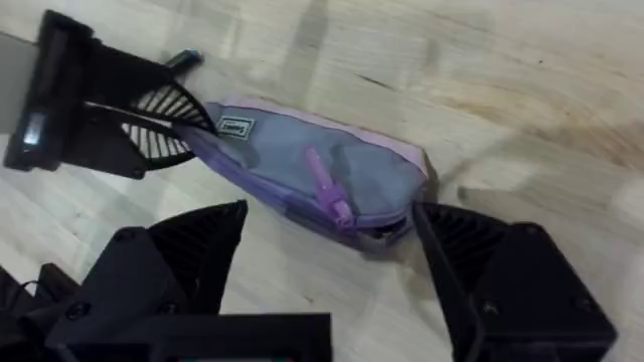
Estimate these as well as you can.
<question>Compare point 289,18 with point 463,22: which one is closer to the camera?</question>
<answer>Point 463,22.</answer>
<question>Compare point 561,77 with point 309,71: which one is closer to the camera?</question>
<answer>Point 561,77.</answer>
<question>Compare point 8,323 with point 234,155: which one is closer to the camera?</question>
<answer>Point 234,155.</answer>
